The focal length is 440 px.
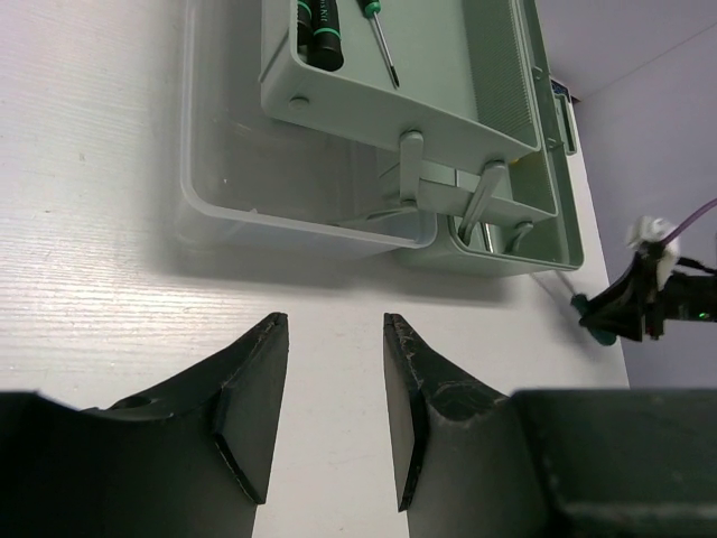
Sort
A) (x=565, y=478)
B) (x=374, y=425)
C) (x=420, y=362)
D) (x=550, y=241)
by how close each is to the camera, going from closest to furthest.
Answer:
(x=565, y=478) < (x=420, y=362) < (x=374, y=425) < (x=550, y=241)

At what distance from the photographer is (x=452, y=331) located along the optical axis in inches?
20.30

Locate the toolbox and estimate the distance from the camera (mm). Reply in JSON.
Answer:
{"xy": [448, 68], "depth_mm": 306}

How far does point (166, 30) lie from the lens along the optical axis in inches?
16.10

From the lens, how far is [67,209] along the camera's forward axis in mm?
330

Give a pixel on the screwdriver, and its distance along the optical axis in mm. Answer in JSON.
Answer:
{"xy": [606, 336], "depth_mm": 650}

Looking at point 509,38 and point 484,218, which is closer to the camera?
point 509,38

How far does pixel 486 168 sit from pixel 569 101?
706 mm

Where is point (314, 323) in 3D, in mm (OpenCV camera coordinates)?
(-34, 48, 420)

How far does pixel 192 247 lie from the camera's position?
37.5 centimetres

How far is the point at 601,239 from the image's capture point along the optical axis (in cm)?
81.6

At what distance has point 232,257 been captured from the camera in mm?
392

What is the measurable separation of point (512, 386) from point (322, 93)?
1.525 ft

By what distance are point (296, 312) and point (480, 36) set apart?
0.271 meters

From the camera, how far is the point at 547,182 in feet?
1.301

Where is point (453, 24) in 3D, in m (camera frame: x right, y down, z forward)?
(0.076, -0.183, 0.321)

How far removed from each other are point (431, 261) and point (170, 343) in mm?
264

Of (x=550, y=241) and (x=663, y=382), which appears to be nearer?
(x=550, y=241)

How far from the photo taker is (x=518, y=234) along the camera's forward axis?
0.416 m
